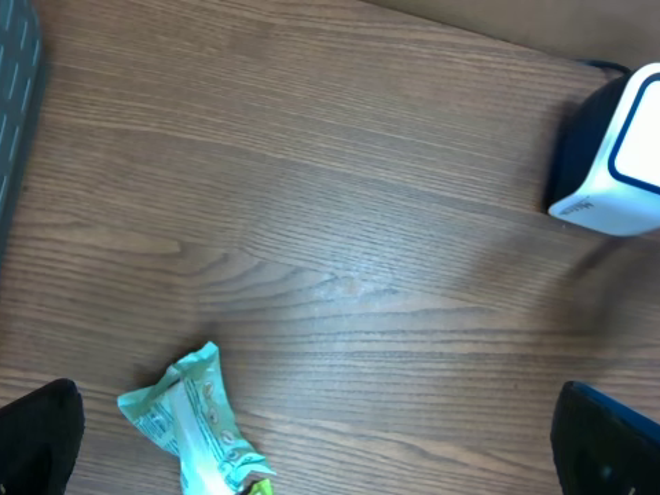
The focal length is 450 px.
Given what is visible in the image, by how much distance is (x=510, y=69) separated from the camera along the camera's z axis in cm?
43.6

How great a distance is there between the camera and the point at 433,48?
42.4cm

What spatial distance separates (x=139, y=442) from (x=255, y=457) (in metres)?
0.10

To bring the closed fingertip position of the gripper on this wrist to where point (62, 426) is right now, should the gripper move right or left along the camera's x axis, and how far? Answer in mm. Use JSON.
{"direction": "left", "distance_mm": 45}

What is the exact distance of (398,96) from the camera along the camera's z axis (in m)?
0.41

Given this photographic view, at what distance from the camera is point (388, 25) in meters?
0.42

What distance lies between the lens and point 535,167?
1.406ft

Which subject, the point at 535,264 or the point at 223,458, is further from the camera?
the point at 535,264

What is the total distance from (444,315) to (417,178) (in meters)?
0.12

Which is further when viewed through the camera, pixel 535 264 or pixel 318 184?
pixel 535 264

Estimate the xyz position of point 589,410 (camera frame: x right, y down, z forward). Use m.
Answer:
(0.045, 0.029, 0.080)

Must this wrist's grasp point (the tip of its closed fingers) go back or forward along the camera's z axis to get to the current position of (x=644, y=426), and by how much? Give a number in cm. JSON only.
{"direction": "back", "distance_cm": 2.5}

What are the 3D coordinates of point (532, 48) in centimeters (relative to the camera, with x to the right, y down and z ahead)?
(19.8, -19.5, 44.3)

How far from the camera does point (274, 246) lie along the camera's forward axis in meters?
0.38

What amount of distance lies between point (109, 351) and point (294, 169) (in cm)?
21.2

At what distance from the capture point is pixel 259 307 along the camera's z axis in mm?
369

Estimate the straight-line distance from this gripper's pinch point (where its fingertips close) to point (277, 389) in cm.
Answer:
28.4

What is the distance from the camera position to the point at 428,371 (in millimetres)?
388

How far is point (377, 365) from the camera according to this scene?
1.250 feet

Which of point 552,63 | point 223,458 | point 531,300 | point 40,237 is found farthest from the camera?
point 552,63

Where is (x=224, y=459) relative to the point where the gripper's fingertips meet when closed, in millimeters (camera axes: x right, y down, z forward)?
(-69, 115, 213)

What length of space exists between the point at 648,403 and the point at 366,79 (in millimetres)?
396

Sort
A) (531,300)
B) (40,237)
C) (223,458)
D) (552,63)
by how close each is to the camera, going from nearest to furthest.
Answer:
(223,458)
(40,237)
(531,300)
(552,63)

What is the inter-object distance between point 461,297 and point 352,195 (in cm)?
13.2

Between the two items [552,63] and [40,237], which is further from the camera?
[552,63]

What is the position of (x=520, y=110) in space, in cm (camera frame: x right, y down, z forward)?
(18.1, -13.1, 43.2)

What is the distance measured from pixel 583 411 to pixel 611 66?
0.48m
